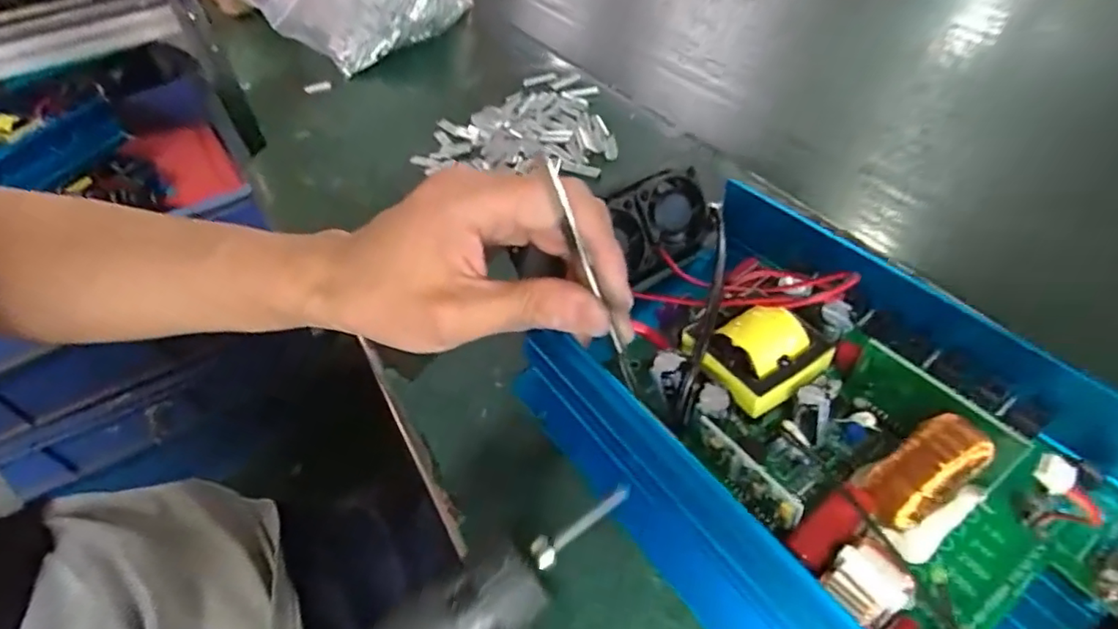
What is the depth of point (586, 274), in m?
0.210
